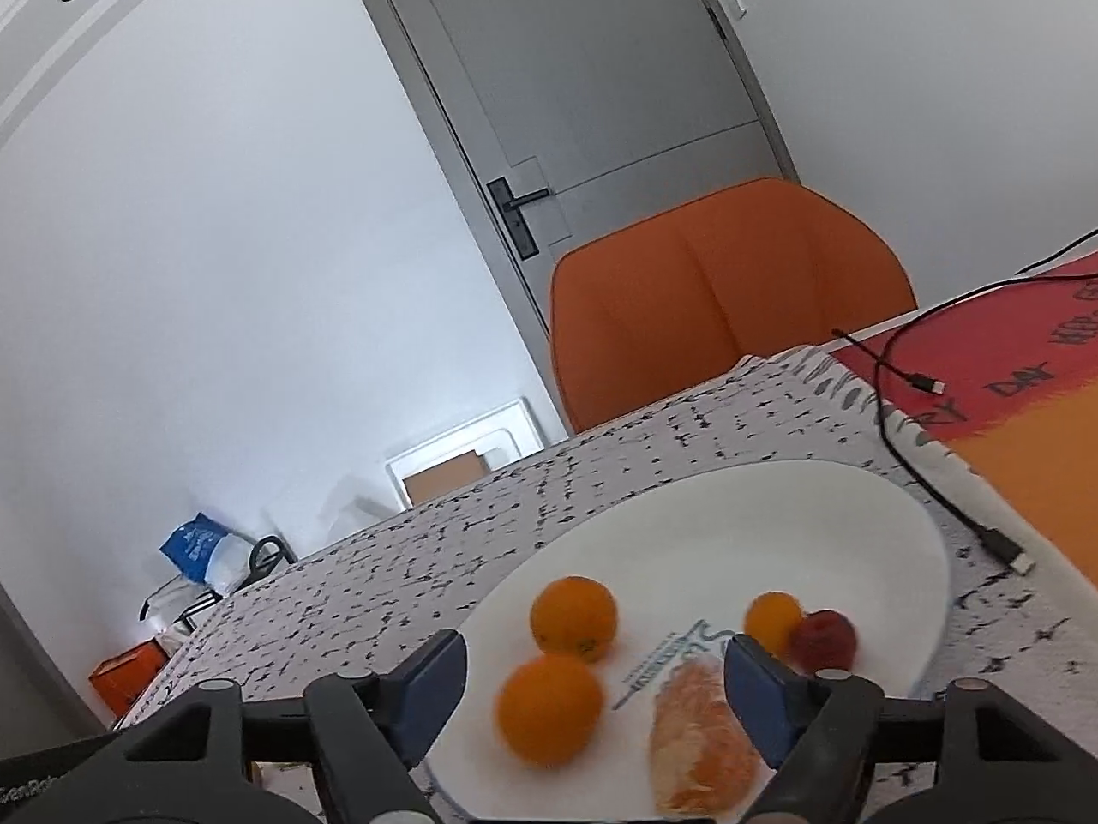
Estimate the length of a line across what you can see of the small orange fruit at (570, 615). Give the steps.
True span ≈ 3.7 cm
Edge pixels: (532, 607), (616, 626)
Span in the image = sqrt((616 - 532)^2 + (626 - 607)^2) = 86 px
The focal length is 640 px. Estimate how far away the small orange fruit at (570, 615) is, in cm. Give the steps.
Distance from the camera = focal length * true span / span in the image = 640 * 3.7 / 86 = 27.5 cm
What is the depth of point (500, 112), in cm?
148.0
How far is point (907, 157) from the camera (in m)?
0.986
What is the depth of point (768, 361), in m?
0.540
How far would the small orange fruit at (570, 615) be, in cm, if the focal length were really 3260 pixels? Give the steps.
Distance from the camera = focal length * true span / span in the image = 3260 * 3.7 / 86 = 140.3 cm
